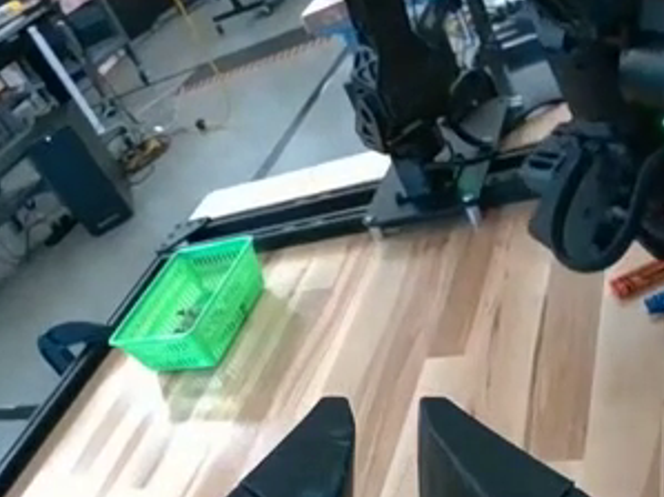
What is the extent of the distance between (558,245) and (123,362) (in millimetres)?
529

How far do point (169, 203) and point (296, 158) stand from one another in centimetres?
77.6

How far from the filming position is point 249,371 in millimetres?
667

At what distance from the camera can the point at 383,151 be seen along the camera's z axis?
27.87 inches

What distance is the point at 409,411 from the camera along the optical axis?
53.3 cm

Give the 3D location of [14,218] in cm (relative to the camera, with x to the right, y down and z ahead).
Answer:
(-190.5, -17.7, 431.2)

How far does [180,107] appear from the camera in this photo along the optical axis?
5.10 metres

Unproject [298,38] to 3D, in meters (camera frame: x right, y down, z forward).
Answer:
(-0.234, -1.455, 5.155)

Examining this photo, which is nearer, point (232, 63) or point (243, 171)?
point (243, 171)

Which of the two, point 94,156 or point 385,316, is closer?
point 385,316

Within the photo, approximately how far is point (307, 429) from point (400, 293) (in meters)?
0.58

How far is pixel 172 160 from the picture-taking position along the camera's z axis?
14.061ft

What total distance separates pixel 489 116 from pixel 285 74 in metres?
3.98

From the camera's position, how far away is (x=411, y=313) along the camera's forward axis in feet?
2.07

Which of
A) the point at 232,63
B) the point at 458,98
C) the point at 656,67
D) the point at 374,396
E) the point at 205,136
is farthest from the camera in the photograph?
the point at 232,63

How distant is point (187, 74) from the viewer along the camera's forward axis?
5478mm

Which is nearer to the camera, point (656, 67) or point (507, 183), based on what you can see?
point (656, 67)

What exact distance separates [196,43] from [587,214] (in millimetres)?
5699

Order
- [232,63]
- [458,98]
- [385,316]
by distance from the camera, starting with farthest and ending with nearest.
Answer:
[232,63] > [458,98] > [385,316]

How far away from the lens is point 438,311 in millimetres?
616

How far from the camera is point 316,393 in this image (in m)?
0.60

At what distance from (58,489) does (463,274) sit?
421 mm

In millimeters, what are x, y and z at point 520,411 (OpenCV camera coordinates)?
(129, 112, 485)
